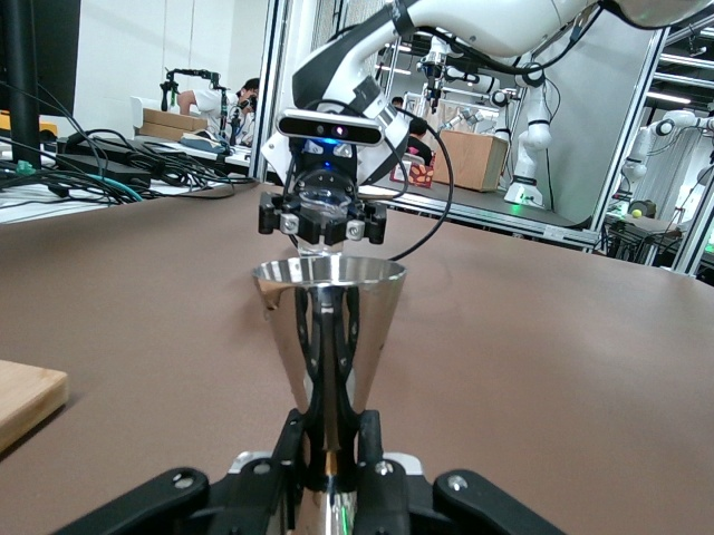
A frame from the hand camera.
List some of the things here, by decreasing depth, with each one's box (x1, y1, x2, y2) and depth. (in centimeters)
1. cardboard box: [138, 108, 208, 142], 226.4 cm
2. black computer monitor: [0, 0, 80, 167], 76.7 cm
3. light wooden board: [0, 360, 68, 453], 22.0 cm

